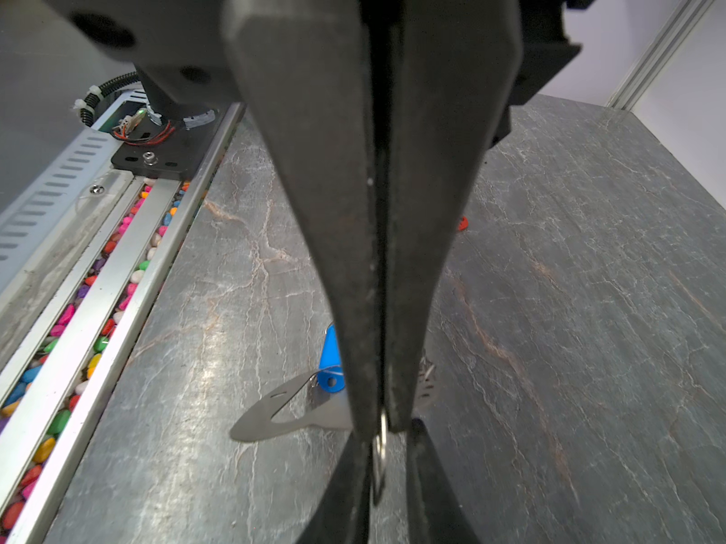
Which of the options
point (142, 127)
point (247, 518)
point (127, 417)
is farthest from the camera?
point (142, 127)

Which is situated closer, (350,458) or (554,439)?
(350,458)

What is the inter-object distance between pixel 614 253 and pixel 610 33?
18.93 inches

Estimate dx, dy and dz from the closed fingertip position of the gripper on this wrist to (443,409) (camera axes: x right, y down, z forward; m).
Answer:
(0.052, 0.044, 0.122)

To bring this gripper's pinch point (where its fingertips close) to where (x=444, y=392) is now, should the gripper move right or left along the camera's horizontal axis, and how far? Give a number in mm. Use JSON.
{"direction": "right", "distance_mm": 54}

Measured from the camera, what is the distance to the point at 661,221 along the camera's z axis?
376mm

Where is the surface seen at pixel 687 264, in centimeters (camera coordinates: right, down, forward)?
(38.9, -0.9, 33.4)

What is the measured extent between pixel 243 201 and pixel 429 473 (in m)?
0.291

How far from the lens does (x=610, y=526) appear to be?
187 millimetres

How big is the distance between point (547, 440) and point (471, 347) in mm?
78

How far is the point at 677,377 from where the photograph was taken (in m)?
0.250

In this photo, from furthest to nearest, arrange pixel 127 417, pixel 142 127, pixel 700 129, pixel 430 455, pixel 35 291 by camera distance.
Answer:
pixel 700 129 → pixel 142 127 → pixel 35 291 → pixel 127 417 → pixel 430 455

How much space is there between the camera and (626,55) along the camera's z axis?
0.551m

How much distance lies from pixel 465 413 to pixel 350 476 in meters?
0.171

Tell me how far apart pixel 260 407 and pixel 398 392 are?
0.159 m

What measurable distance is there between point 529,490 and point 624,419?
10.3 cm

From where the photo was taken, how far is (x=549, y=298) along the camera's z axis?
0.283 metres

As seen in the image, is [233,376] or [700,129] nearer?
[233,376]

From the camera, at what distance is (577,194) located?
38.6 cm

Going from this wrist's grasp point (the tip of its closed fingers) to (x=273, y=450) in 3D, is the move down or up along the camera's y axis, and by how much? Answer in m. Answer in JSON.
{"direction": "down", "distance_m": 0.054}

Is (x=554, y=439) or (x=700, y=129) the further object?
(x=700, y=129)

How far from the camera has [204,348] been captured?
22.6cm

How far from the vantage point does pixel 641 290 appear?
0.303m

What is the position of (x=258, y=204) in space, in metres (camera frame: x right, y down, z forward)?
(-0.101, -0.064, 0.309)

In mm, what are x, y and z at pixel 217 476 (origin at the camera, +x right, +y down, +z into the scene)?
(-82, 109, 186)

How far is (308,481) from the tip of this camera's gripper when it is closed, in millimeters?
121

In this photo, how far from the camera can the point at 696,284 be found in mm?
318
